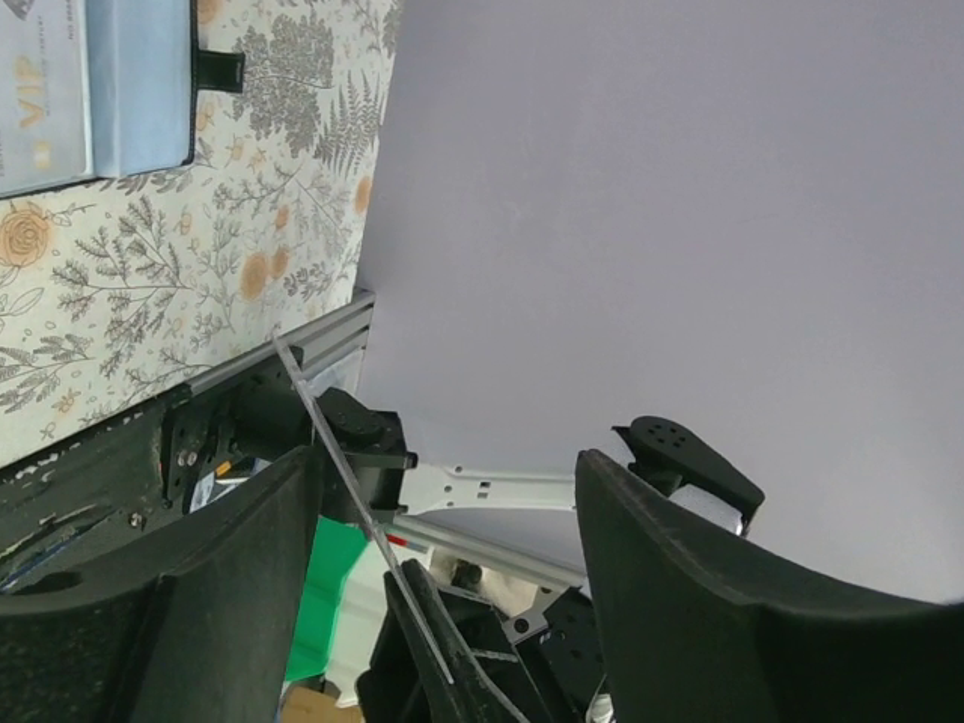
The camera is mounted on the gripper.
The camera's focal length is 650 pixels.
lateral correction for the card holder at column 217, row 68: left
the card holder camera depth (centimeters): 37
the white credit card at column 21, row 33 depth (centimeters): 25
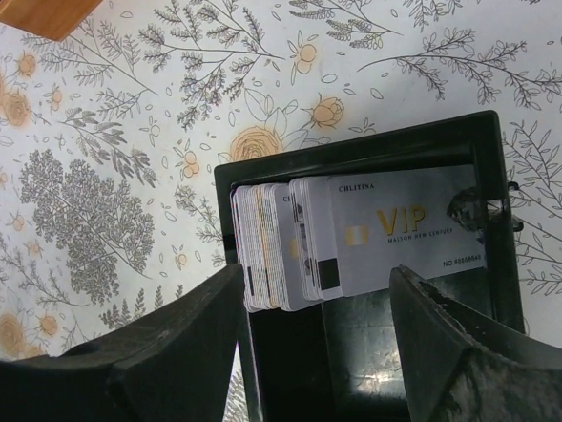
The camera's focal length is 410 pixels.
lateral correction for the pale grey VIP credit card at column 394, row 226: right
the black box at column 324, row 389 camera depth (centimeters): 25
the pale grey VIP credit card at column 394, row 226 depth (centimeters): 19
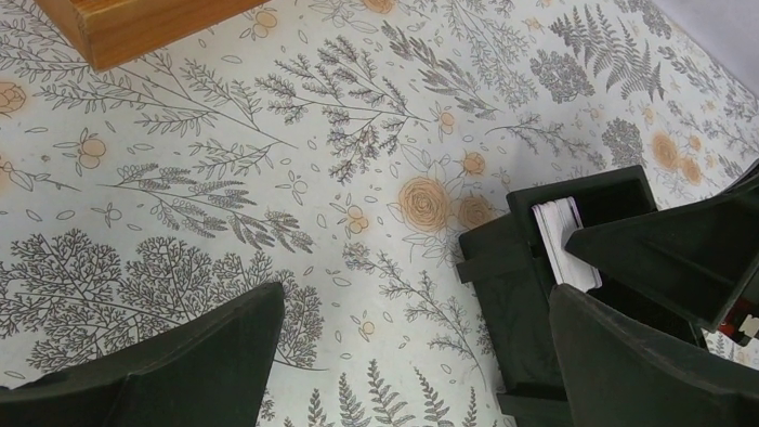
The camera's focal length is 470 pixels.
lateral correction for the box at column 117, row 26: left
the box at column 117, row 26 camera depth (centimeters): 22
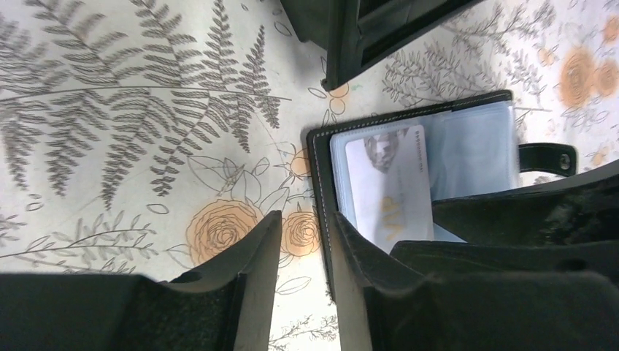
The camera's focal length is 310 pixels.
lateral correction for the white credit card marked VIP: right
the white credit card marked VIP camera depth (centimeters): 18
